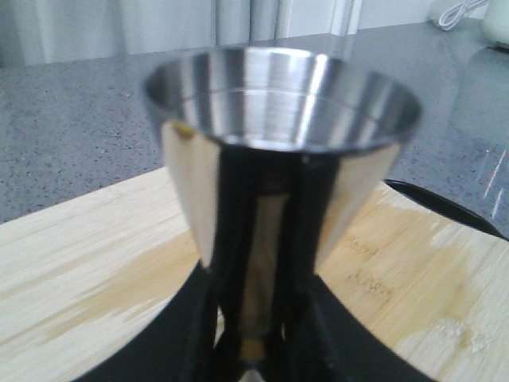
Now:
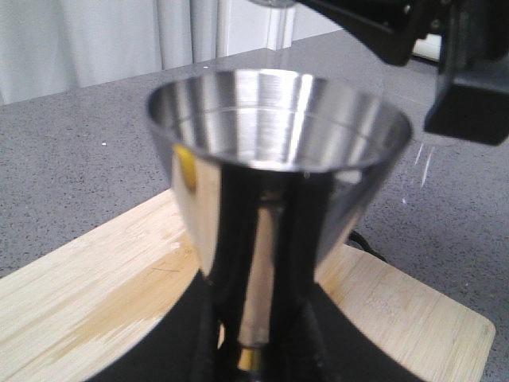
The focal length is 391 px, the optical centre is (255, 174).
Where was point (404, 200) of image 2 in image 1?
out of view
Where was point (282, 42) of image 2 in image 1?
[347, 29]
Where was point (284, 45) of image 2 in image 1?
[349, 32]
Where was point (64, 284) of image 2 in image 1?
[78, 239]
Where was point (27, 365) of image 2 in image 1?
[7, 342]
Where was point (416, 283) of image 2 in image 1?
out of view
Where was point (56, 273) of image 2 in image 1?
[70, 225]
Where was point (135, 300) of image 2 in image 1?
[172, 268]
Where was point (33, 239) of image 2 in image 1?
[51, 190]
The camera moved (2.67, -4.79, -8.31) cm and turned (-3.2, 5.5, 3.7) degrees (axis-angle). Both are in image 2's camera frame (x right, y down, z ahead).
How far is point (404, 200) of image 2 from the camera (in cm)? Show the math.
Match in image 1: out of view, so can't triangulate
Depth: about 42.3 cm
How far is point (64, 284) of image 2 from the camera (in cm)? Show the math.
Match in image 1: (78, 239)
Lens distortion: small
Corrected for the turn = (78, 239) rotated by (3.2, -5.5, -3.7) degrees = (37, 232)
Shift in y = 232 - 284 = -52 px
Pixels from centre = 232 - 174 = 58 px
Depth = (focal length * move down - pixels from centre * move ahead) / shift = (391 * (-4.79) - 58 * (-8.31)) / (-52) = (-1872.89 - (-481.98)) / (-52) = -1390.91 / (-52) = 26.7 cm
